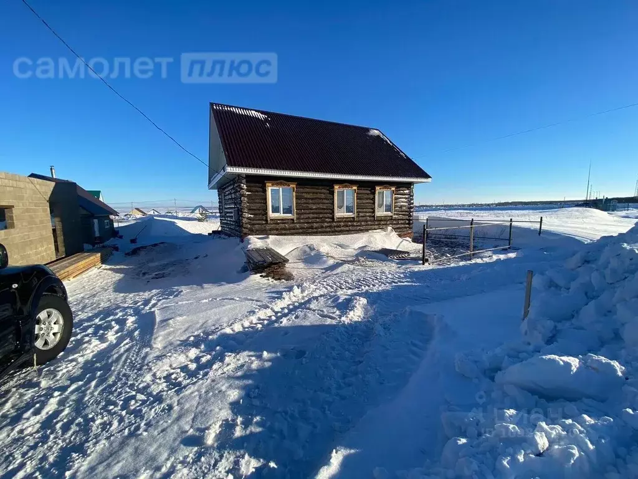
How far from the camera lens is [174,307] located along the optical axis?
5.72 metres

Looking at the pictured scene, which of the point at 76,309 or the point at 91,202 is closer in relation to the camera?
the point at 76,309

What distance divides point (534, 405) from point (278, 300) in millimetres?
4683

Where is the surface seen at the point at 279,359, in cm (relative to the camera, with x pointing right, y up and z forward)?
(-56, -171, 385)

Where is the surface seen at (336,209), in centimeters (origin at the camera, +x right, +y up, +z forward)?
(85, 144, 1291)

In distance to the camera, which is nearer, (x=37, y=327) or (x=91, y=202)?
(x=37, y=327)

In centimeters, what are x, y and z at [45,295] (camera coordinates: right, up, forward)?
(-383, -79, 379)

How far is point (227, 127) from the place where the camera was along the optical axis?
1216cm

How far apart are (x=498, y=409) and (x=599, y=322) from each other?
172cm

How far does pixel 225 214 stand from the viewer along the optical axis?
49.6ft

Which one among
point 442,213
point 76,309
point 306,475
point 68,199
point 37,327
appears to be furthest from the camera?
point 442,213

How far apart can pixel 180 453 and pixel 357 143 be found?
1567 cm

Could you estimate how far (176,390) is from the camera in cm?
326

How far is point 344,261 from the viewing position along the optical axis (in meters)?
10.2

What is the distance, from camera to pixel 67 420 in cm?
286

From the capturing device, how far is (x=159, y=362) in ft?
12.5

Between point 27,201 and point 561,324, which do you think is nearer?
point 561,324

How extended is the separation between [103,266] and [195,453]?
12196 millimetres

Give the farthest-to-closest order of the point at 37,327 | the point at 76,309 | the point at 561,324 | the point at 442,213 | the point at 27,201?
the point at 442,213
the point at 27,201
the point at 76,309
the point at 37,327
the point at 561,324

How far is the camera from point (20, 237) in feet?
30.1

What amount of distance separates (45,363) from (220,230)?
13575mm

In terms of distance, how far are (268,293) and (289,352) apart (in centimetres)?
281

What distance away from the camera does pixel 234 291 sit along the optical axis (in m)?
6.90
